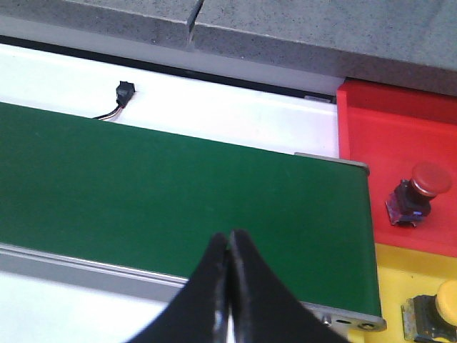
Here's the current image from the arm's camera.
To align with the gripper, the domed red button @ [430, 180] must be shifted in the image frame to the left.
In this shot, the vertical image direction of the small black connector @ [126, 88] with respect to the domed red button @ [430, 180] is up.
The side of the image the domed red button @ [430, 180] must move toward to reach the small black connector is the left.
